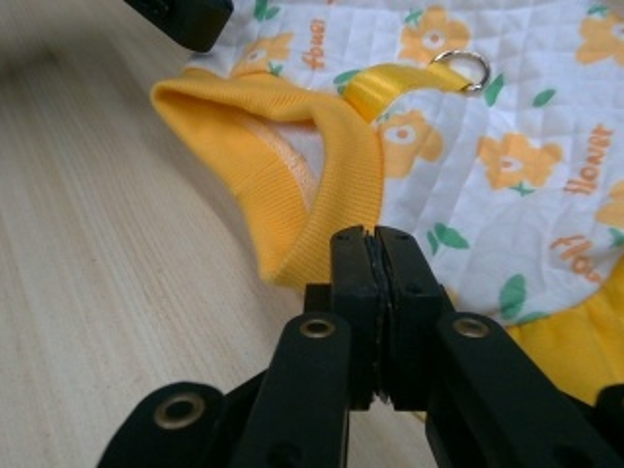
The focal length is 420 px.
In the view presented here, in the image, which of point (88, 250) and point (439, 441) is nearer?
point (439, 441)

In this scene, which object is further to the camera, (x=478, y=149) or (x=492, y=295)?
(x=478, y=149)

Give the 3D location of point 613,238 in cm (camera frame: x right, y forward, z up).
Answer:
(8.2, 11.1, -0.1)

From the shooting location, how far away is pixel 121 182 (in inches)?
7.41

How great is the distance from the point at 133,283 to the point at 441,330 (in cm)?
12.9

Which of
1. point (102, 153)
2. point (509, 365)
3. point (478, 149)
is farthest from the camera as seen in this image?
point (102, 153)

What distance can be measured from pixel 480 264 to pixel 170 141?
0.147m

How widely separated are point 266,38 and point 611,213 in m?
0.146

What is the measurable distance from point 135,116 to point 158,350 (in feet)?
0.391

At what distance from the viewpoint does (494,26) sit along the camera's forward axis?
167mm

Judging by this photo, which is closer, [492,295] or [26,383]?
[492,295]

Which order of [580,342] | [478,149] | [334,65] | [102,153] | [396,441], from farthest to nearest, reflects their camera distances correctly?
[102,153], [334,65], [478,149], [396,441], [580,342]

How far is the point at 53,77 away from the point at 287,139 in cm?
15.3

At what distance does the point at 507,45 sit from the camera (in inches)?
6.40

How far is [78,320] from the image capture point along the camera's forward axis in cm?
15.8

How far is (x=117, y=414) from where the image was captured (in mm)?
139

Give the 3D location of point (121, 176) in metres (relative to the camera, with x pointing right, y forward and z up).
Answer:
(-0.084, 0.190, 0.025)

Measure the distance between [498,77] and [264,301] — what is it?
12.6cm

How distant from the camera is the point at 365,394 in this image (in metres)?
0.079

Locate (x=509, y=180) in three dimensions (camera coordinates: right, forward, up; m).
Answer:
(0.068, 0.141, 0.018)

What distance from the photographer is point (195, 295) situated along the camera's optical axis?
15.7 centimetres

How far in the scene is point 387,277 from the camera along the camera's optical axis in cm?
8.4

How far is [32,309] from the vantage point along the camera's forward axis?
0.162 meters
